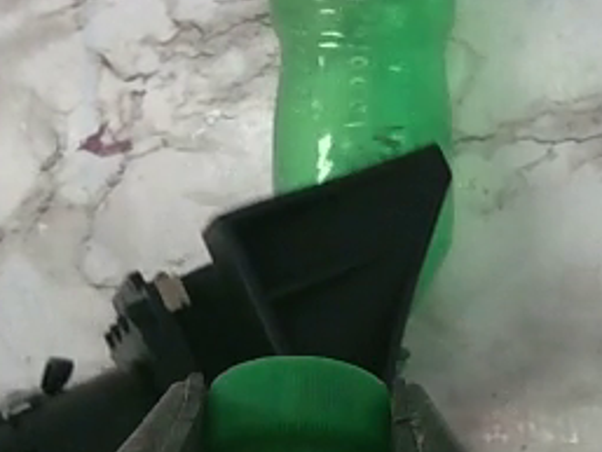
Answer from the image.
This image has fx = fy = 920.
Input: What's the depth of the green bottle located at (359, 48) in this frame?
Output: 29 cm
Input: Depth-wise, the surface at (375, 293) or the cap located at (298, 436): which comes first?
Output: The cap located at (298, 436)
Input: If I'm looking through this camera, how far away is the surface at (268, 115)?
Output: 37 cm
